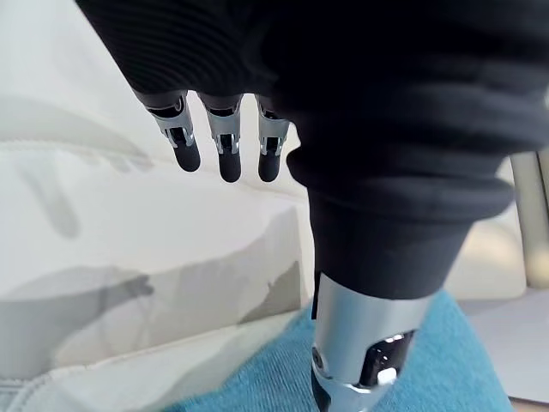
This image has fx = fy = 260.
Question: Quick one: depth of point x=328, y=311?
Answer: The depth is 7.9 cm.

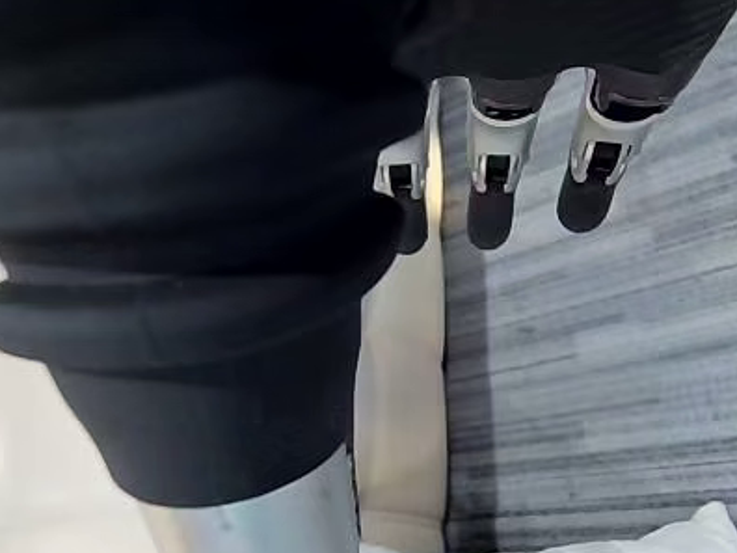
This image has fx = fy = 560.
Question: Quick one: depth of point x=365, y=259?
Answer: The depth is 6.4 cm.

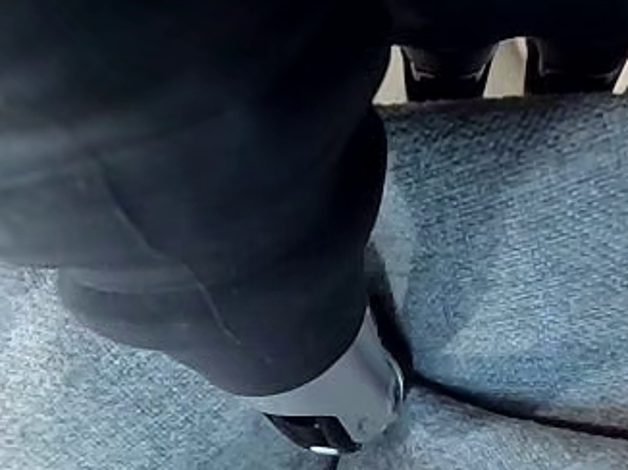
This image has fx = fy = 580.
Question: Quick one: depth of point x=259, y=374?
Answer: The depth is 7.5 cm.

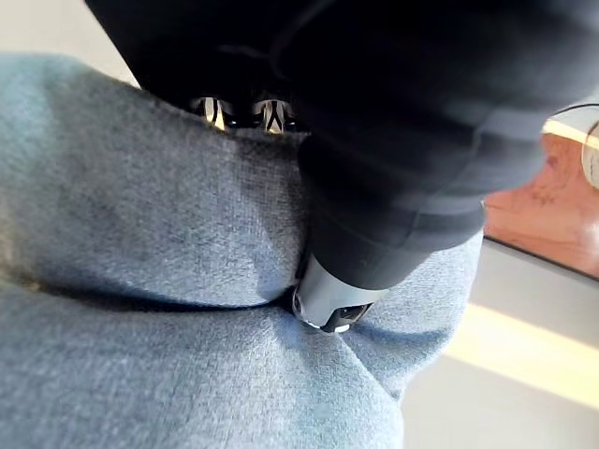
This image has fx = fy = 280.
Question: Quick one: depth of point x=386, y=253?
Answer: The depth is 7.3 cm.

